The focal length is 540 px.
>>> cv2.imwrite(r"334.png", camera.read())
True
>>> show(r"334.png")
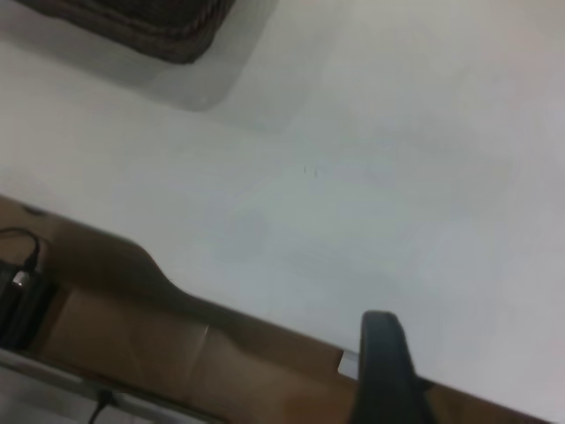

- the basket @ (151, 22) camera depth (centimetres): 37.5
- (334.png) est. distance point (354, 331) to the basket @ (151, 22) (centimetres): 27.1
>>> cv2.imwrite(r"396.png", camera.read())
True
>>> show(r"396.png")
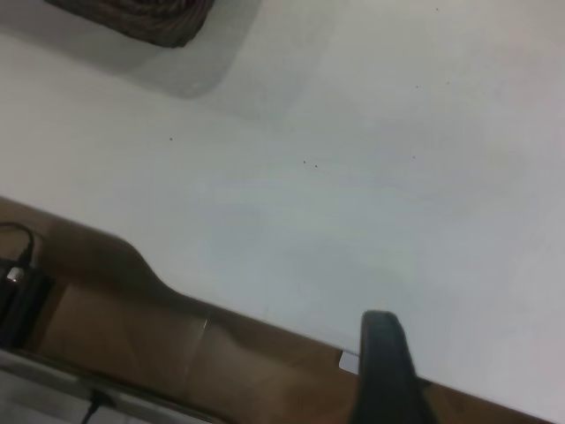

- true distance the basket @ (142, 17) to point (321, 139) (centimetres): 16.2
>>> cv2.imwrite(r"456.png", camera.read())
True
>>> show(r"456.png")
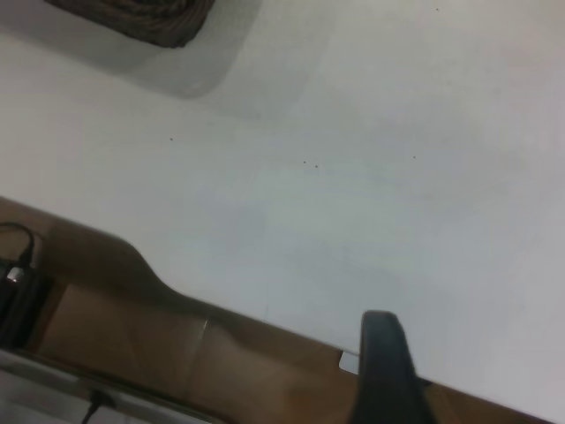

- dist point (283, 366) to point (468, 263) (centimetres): 95.2
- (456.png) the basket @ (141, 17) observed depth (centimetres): 34.5
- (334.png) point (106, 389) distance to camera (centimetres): 89.6
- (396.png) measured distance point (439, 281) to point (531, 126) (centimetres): 15.0
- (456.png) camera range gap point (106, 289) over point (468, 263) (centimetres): 91.0
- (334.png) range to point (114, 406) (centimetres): 73.6
